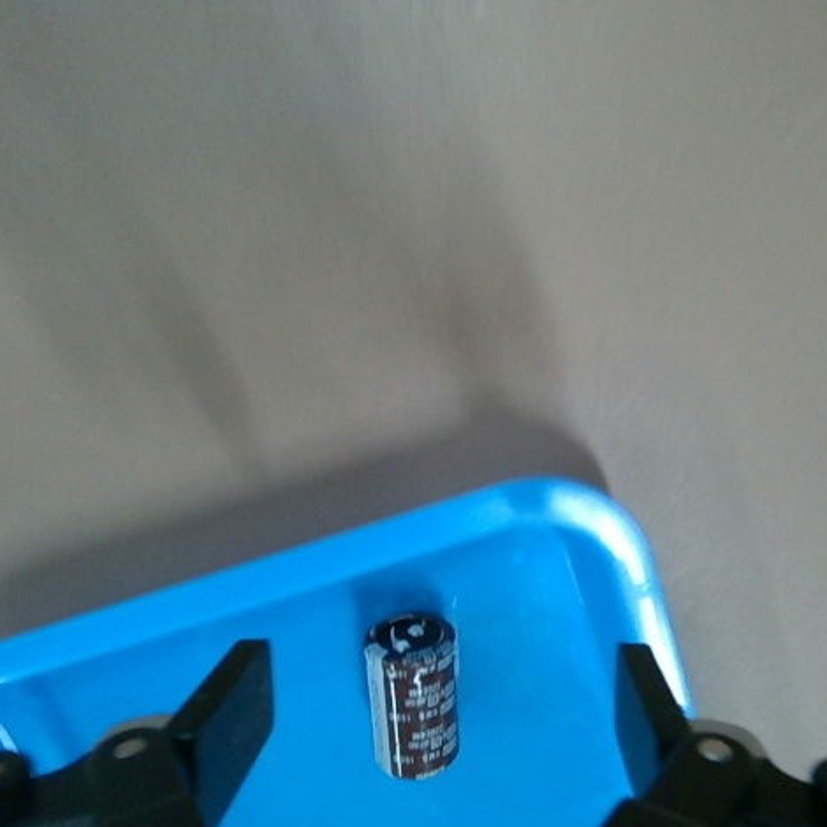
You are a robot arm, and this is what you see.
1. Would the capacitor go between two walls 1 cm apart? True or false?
false
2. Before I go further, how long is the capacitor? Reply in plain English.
That's around 5.4 cm.
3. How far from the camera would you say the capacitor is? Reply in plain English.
That's 21.7 cm.
